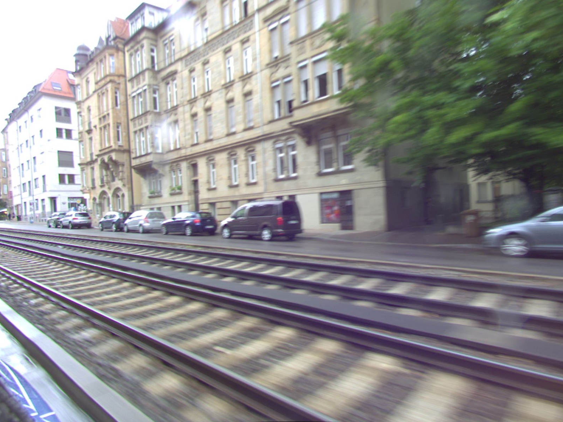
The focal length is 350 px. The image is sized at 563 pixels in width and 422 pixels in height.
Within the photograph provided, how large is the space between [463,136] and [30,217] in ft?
243

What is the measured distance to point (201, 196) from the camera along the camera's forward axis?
2778 cm

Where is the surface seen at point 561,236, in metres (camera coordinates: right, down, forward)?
(6.91, 0.62, 8.37)

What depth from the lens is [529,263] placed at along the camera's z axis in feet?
27.9

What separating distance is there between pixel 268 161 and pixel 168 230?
737 centimetres

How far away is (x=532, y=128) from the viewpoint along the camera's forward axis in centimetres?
864

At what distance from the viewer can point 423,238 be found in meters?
14.4

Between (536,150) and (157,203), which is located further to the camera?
(157,203)

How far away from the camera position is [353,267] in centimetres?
793

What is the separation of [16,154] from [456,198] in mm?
80289

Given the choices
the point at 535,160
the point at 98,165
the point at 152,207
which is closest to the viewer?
the point at 535,160

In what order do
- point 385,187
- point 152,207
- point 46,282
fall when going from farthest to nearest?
point 152,207
point 385,187
point 46,282

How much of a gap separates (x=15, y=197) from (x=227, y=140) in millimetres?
68406

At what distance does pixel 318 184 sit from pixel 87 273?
1287 cm

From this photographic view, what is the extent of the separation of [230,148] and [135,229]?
862cm

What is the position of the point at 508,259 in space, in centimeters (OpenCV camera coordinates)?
(599, 123, 898)

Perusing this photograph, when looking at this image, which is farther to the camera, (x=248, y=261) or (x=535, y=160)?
(x=535, y=160)

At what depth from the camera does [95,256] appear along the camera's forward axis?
12.7m

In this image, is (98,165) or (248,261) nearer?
(248,261)

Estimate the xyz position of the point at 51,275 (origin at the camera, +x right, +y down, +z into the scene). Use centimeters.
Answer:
(-608, 165, 959)

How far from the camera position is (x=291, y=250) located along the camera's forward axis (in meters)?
11.8

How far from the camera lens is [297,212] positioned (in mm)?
16188

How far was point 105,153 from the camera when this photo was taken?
124 feet
